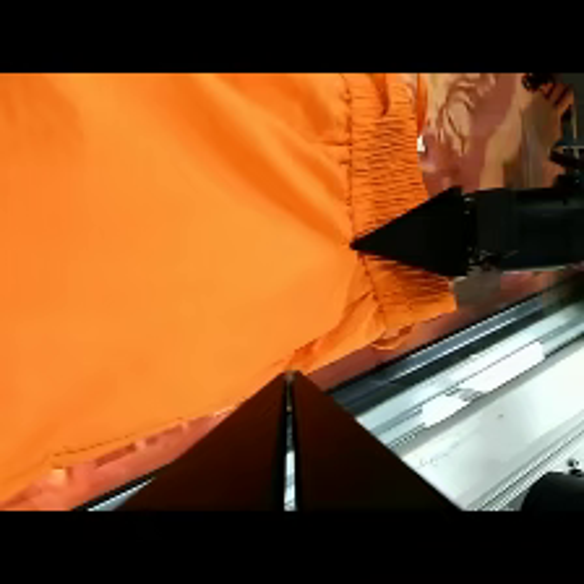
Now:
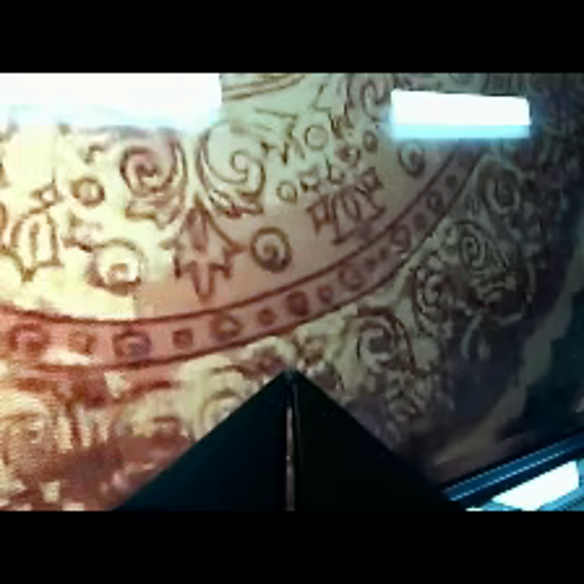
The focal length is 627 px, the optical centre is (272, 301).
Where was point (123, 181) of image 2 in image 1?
out of view
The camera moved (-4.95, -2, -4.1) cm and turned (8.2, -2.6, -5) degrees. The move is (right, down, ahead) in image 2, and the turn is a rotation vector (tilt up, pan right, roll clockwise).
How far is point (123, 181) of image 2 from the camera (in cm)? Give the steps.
In image 1: out of view, so can't triangulate
Depth by eye ≈ 35.5 cm
